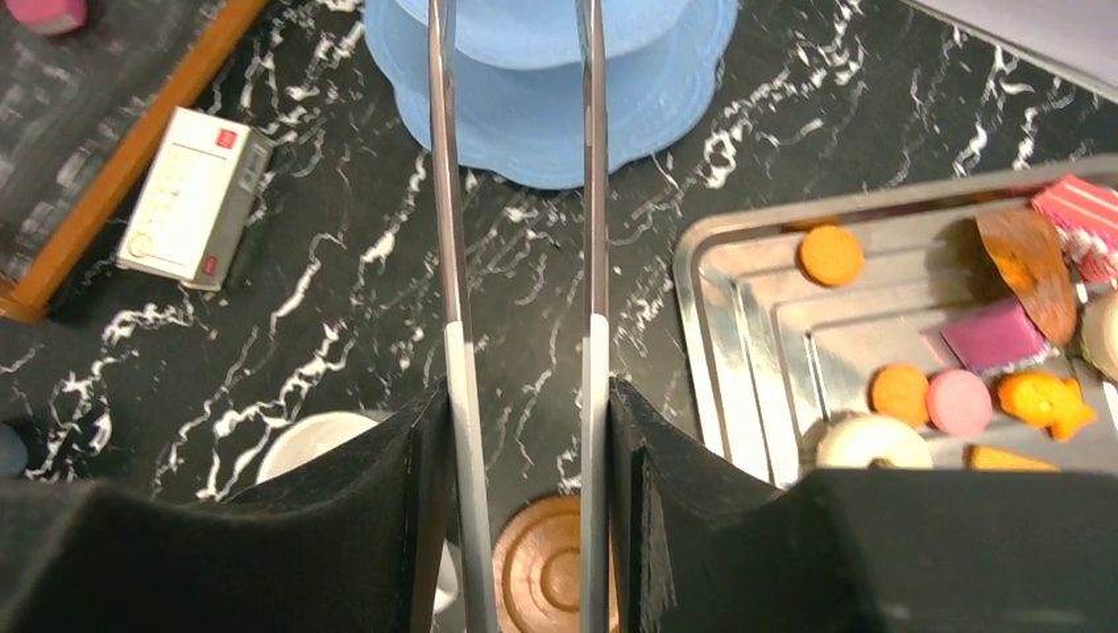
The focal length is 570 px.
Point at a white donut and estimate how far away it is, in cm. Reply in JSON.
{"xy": [872, 438], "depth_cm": 35.7}
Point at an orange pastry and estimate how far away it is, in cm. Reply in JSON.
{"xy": [832, 257], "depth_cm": 39.4}
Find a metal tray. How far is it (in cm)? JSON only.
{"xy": [790, 339], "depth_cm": 39.6}
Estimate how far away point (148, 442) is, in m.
0.394
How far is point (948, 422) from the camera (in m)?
0.375
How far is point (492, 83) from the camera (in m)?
0.416
